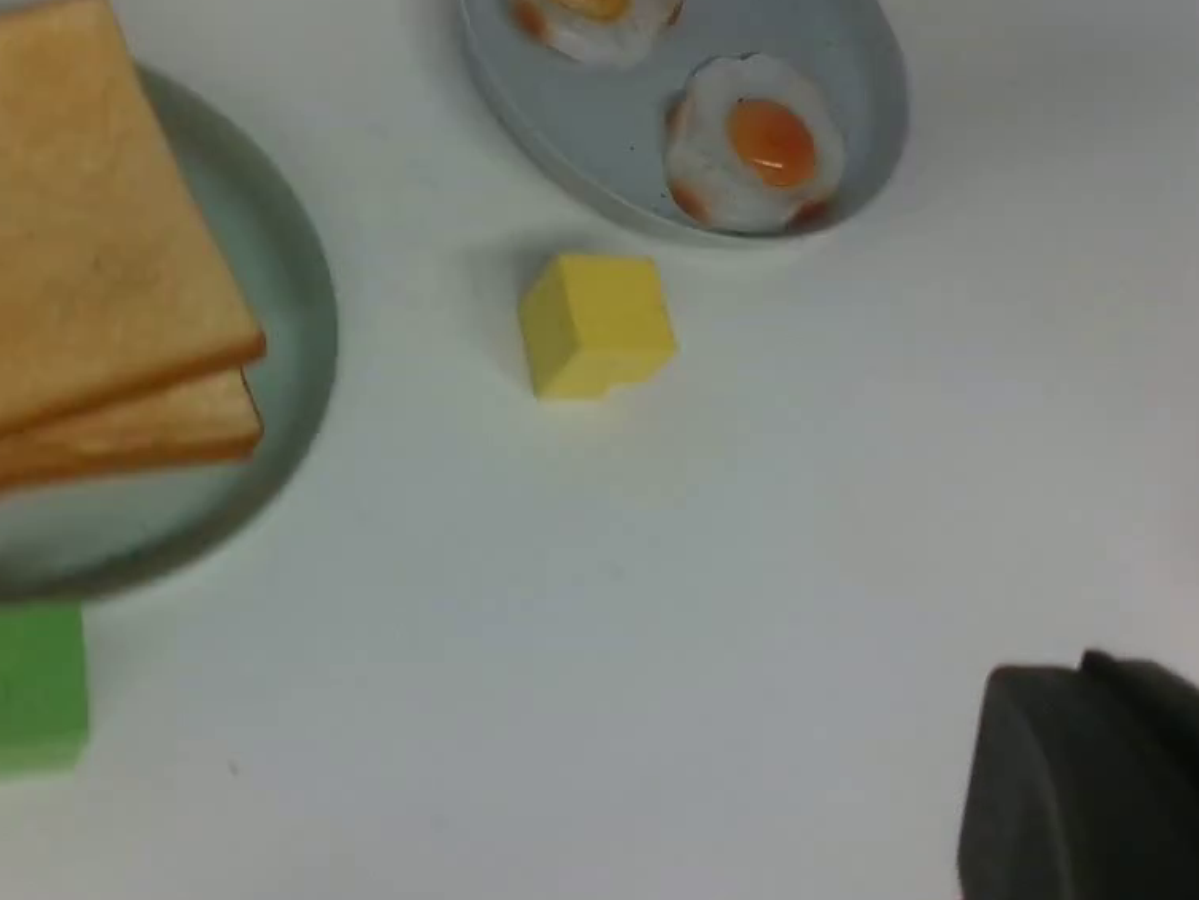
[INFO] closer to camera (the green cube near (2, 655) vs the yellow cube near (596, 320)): the green cube
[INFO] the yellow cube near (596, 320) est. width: 1.8 inches
